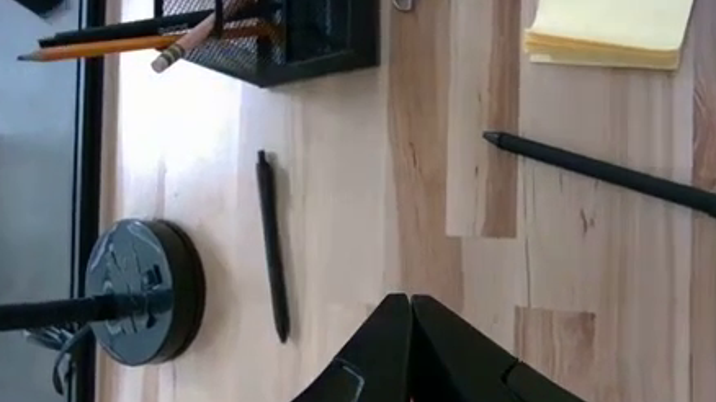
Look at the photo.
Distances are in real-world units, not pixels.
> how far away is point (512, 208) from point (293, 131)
17.6 centimeters
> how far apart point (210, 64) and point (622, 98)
25.1 centimeters
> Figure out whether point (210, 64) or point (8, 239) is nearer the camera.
point (210, 64)
